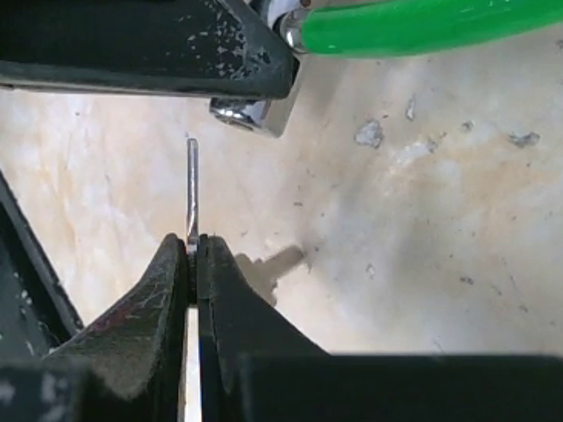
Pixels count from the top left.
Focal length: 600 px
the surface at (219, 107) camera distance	6.2 inches
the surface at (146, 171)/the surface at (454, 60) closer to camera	The surface at (454, 60)
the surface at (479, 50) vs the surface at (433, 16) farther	The surface at (479, 50)
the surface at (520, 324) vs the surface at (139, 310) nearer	The surface at (139, 310)
